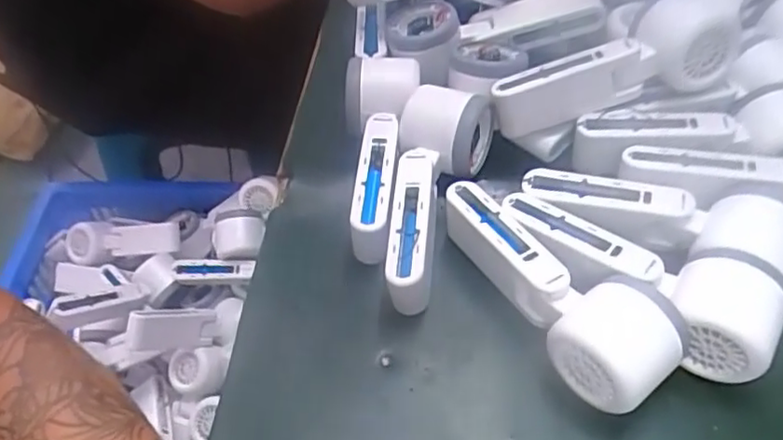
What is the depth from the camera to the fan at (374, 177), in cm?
46.1
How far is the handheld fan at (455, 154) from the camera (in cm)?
43.1
